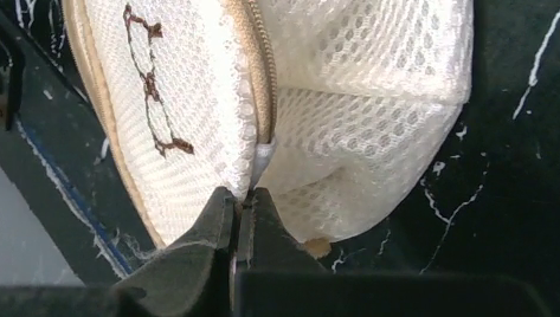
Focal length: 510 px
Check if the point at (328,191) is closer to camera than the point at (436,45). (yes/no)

no

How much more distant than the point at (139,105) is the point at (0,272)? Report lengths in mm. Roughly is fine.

273 millimeters

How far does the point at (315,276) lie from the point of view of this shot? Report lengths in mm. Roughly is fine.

35 millimeters

